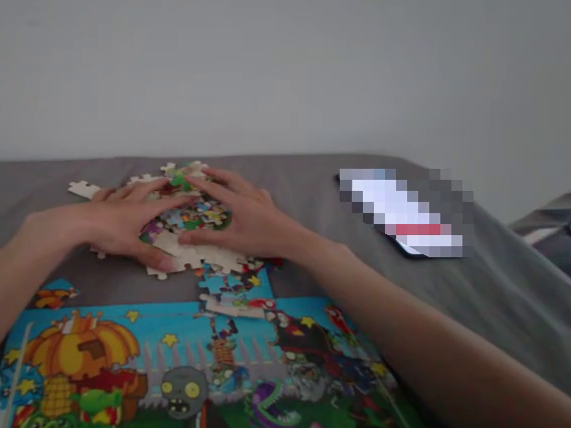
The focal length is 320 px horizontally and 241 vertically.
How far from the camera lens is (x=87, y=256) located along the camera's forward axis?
0.29m

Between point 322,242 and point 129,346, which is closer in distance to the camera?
point 129,346

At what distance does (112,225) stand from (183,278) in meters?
0.11

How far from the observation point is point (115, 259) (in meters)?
0.30

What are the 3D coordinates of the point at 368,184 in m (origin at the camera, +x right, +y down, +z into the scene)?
(0.101, -0.055, 0.491)

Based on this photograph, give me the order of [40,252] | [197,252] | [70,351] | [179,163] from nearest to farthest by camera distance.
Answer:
1. [40,252]
2. [70,351]
3. [197,252]
4. [179,163]

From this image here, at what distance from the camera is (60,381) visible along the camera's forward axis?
0.729 feet

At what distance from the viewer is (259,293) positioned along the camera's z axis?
1.091ft

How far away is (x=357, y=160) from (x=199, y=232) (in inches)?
12.96

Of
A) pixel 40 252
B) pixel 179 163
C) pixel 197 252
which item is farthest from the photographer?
pixel 179 163

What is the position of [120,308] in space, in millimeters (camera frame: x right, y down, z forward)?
(-140, 114, 274)

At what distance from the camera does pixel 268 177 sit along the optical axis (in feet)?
1.55

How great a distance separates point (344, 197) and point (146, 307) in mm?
311

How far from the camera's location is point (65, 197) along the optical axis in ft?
1.06

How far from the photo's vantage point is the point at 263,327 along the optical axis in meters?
0.32

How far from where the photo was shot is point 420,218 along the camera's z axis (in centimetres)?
47.4

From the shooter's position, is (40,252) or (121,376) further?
(121,376)

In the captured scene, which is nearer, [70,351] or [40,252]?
[40,252]

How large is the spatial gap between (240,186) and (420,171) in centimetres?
30.7

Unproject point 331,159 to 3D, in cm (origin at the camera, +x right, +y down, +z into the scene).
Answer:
(6.8, -11.3, 55.3)

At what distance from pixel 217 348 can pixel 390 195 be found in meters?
0.33

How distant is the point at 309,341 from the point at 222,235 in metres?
0.13

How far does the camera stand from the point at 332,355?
1.061 feet
